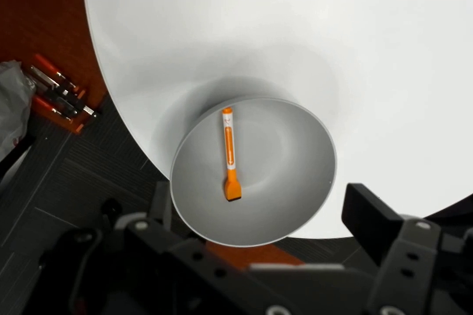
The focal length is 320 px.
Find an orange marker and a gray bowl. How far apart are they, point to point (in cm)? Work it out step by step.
Orange marker: pixel (233, 188), depth: about 37.9 cm
Gray bowl: pixel (283, 143), depth: about 37.8 cm
Gap across the image: about 8.0 cm
Depth gap = 37.9 - 37.8 = 0.1 cm
Distance = sqrt(gap across the image^2 + depth gap^2) = sqrt(8.0^2 + 0.1^2) = 8.0 cm
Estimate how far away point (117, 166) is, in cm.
119.5
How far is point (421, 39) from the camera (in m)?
0.350
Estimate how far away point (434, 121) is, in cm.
39.9
